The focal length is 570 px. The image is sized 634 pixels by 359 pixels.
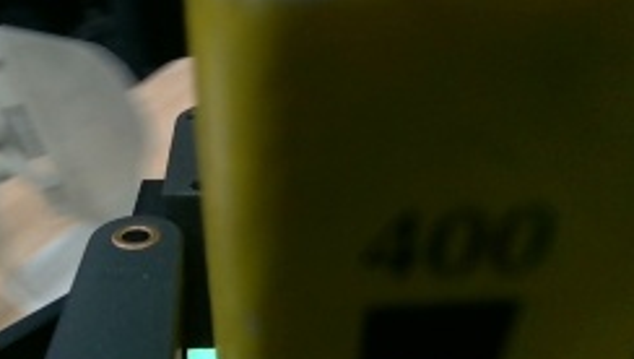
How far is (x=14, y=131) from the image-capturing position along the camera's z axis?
374 millimetres

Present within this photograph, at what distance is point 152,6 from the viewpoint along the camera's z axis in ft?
4.693

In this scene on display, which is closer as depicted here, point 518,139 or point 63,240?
point 518,139

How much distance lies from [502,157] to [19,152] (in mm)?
416

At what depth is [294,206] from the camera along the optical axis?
3.7 centimetres

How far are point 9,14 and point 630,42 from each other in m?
1.856

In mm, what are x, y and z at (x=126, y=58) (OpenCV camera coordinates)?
(-544, -345, 1543)

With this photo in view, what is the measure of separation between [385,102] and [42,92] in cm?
37.3

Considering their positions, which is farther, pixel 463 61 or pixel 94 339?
pixel 94 339

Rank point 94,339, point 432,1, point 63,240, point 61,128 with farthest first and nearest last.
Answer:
point 63,240 → point 61,128 → point 94,339 → point 432,1

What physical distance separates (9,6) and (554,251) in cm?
192.6

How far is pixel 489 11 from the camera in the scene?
31mm

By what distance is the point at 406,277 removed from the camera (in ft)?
0.131

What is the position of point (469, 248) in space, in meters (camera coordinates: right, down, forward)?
(0.010, 0.005, 0.039)

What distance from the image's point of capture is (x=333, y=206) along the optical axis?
0.120 ft

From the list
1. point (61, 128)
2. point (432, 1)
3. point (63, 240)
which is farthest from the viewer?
point (63, 240)

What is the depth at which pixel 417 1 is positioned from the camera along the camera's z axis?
31 millimetres

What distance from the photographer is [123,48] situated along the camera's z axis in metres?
1.531

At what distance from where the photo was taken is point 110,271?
6.8 cm

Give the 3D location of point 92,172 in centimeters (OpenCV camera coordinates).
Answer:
(-15.9, -0.4, 38.1)

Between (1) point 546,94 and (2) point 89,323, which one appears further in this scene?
(2) point 89,323
